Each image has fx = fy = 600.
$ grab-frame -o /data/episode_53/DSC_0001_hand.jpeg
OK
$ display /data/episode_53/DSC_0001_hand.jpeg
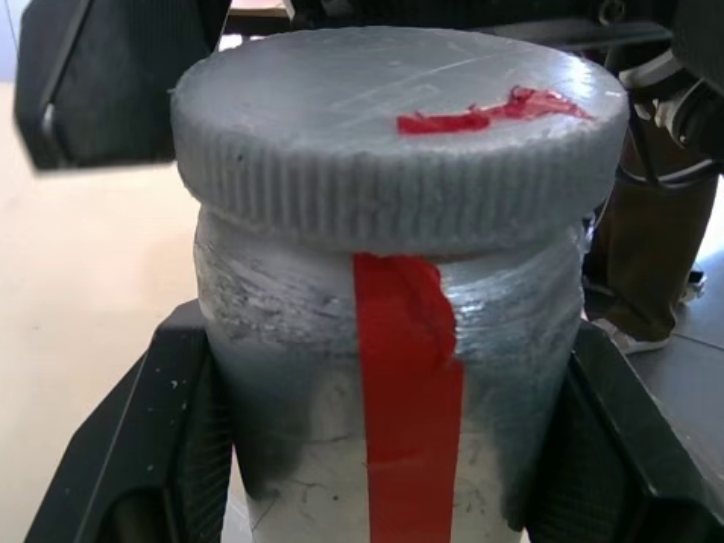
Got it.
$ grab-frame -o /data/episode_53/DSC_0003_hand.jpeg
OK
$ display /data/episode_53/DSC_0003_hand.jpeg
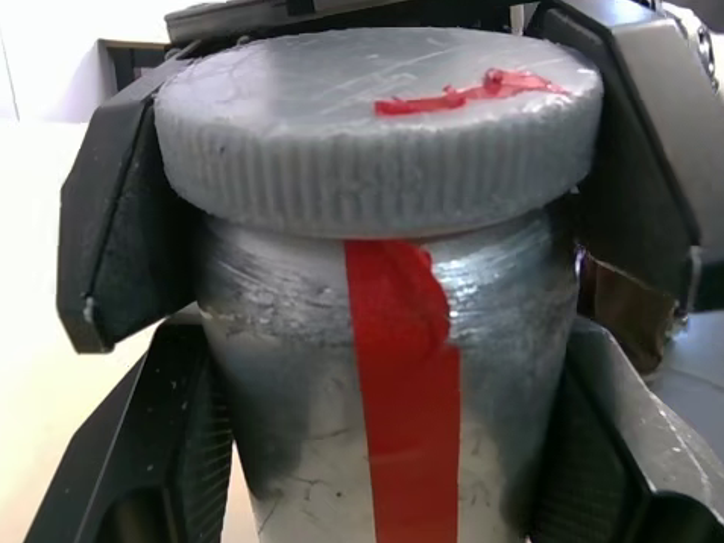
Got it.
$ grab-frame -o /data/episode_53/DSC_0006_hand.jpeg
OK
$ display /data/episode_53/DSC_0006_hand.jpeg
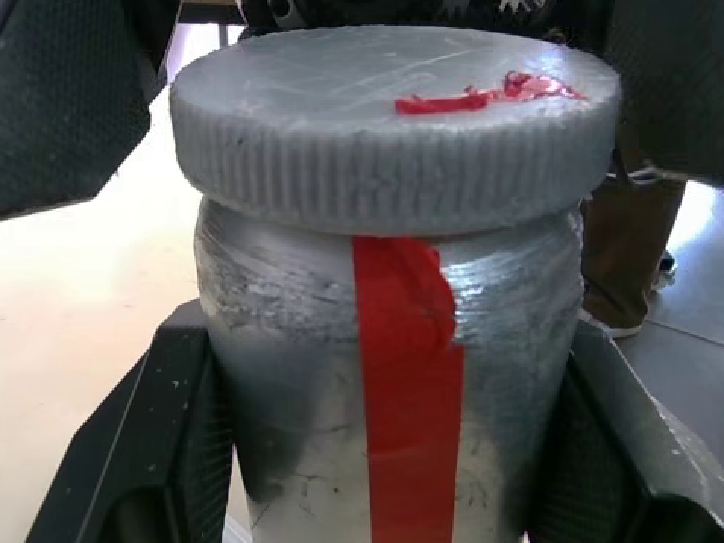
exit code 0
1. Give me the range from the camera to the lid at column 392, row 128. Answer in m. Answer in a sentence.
The camera sees the lid at column 392, row 128 at a depth of 0.053 m.
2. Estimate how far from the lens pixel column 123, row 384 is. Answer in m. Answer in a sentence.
The picture puts pixel column 123, row 384 at a depth of 0.068 m.
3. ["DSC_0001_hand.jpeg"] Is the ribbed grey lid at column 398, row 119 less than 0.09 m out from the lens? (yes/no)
Yes
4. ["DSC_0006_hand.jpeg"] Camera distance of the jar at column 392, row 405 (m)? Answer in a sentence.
Seen from the camera, the jar at column 392, row 405 lies at a depth of 0.062 m.
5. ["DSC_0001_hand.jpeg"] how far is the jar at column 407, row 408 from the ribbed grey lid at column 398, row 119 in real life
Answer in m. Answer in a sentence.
The distance separating the ribbed grey lid at column 398, row 119 and the jar at column 407, row 408 is roughly 0.029 m.
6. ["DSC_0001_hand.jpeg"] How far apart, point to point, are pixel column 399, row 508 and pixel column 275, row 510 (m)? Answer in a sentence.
The direct distance between pixel column 399, row 508 and pixel column 275, row 510 works out to 0.018 m.
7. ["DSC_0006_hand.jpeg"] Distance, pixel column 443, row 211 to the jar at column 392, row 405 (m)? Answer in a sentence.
Taking depth into account, pixel column 443, row 211 and the jar at column 392, row 405 are 0.021 m apart.
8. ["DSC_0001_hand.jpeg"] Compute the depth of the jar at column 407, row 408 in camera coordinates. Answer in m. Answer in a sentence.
Seen from the camera, the jar at column 407, row 408 lies at a depth of 0.062 m.
